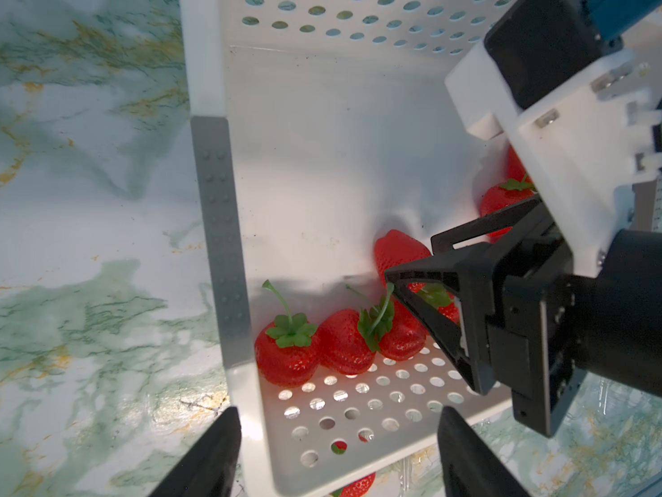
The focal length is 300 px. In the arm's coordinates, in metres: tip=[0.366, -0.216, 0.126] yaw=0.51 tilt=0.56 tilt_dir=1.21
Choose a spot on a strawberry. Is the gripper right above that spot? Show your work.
Strawberry: at (285, 344)
Spot straight below the gripper: (266, 328)
Gap right in the picture ~ 0.009 m
Gap up in the picture ~ -0.007 m
Picture right, in the arm's axes = (cos(yaw), sin(yaw)) = (cos(0.51), sin(0.51)) = (0.873, 0.488)
Picture up, in the arm's axes = (-sin(yaw), cos(yaw)) = (-0.488, 0.873)
Move = gap right * picture right + gap up * picture up = 0.009 * (0.873, 0.488) + (-0.007) * (-0.488, 0.873) = (0.011, -0.002) m
New position = tip + move = (0.366, -0.216) + (0.011, -0.002) = (0.377, -0.218) m
Distance to move = sqrt(0.011**2 + (-0.002)**2) = 0.011 m
Lined up (within 0.02 m)? 0.011 < 0.02, so yes
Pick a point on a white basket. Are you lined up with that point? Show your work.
White basket: at (356, 155)
Spot straight below the gripper: (266, 328)
Gap right in the picture ~ 0.068 m
Gap up in the picture ~ 0.098 m
Picture right, in the arm's axes = (cos(yaw), sin(yaw)) = (cos(0.51), sin(0.51)) = (0.873, 0.488)
Picture up, in the arm's axes = (-sin(yaw), cos(yaw)) = (-0.488, 0.873)
Move = gap right * picture right + gap up * picture up = 0.068 * (0.873, 0.488) + 0.098 * (-0.488, 0.873) = (0.012, 0.119) m
New position = tip + move = (0.366, -0.216) + (0.012, 0.119) = (0.378, -0.097) m
Distance to move = sqrt(0.012**2 + 0.119**2) = 0.120 m
Lined up (within 0.02 m)? 0.120 >= 0.02, so no
